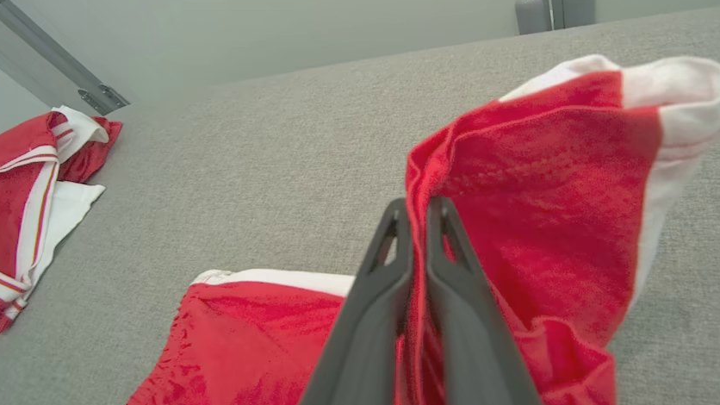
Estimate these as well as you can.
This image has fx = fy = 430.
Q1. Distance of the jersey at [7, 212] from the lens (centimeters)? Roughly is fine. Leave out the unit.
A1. 44

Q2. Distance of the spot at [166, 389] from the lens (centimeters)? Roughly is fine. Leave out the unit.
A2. 21

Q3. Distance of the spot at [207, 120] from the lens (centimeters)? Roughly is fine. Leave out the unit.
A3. 46

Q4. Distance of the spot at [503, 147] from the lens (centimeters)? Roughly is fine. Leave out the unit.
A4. 10

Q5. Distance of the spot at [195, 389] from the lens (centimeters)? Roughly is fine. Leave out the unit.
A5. 20

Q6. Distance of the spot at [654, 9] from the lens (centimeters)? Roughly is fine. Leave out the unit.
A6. 51

